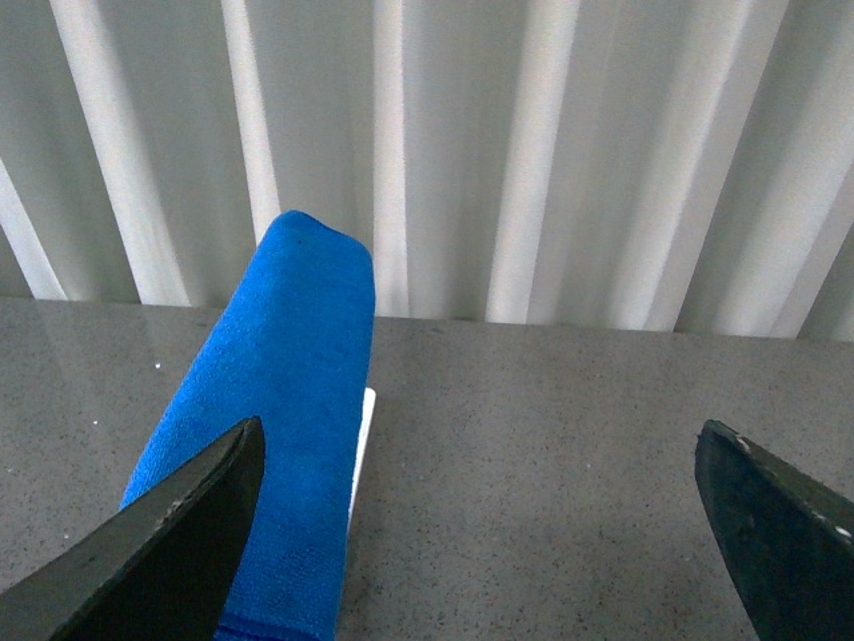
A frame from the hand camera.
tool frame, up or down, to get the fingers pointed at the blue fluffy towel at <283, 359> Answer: To aim directly at the blue fluffy towel at <283, 359>, the end effector must shift, in its own frame, down.
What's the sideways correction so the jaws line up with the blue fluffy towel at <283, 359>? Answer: Roughly 93mm left for the blue fluffy towel at <283, 359>.
